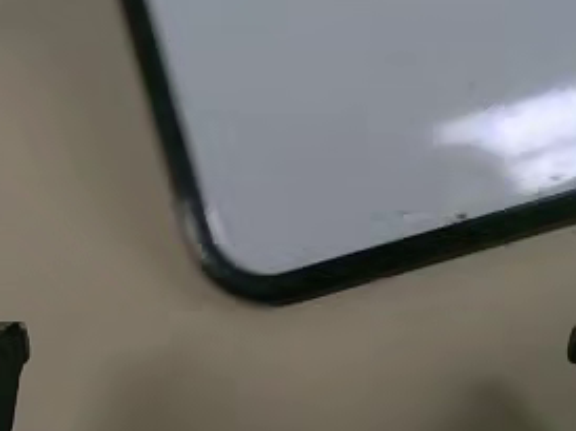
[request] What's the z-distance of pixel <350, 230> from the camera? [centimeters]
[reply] 12.1 centimeters
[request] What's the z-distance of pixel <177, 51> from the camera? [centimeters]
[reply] 13.1 centimeters
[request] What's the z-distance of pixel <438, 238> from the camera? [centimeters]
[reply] 11.9 centimeters
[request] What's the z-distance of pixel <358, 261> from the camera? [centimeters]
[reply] 11.9 centimeters
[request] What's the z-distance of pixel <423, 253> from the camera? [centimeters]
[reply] 12.0 centimeters
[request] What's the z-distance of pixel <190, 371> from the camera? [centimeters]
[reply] 11.9 centimeters
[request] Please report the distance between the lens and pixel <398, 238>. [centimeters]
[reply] 11.9 centimeters
